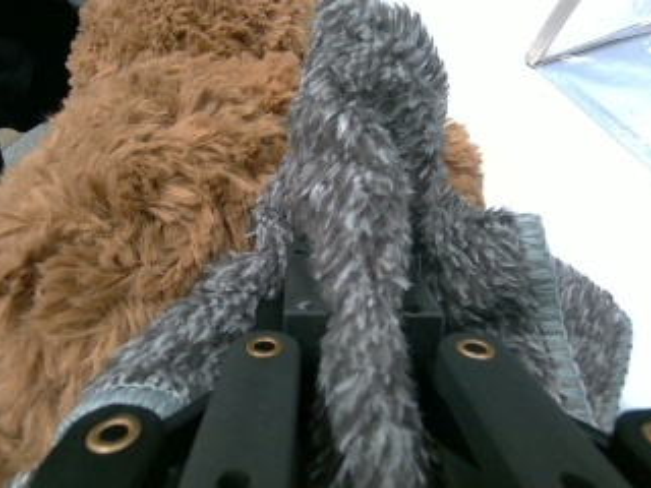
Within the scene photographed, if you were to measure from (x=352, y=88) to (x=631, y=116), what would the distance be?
244 mm

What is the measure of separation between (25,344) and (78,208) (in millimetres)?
38

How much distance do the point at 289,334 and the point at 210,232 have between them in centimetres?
5.8

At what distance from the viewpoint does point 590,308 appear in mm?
127

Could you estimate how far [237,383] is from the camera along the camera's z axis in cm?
6.2

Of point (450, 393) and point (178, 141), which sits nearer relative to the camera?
point (450, 393)

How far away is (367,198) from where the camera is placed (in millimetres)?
85

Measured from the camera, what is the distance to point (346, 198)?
0.284ft

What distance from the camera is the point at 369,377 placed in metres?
0.068

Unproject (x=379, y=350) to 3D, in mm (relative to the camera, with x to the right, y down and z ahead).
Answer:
(8, 17, 71)

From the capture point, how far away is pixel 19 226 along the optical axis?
0.111 m

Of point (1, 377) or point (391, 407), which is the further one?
point (1, 377)

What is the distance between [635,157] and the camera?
0.807 feet

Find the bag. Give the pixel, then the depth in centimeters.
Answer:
[639, 92], 27.8 centimeters

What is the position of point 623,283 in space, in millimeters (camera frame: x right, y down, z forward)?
(130, 17, 201)

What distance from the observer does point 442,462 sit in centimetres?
6.7

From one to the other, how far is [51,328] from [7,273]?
0.019m

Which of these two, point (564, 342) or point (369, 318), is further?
point (564, 342)
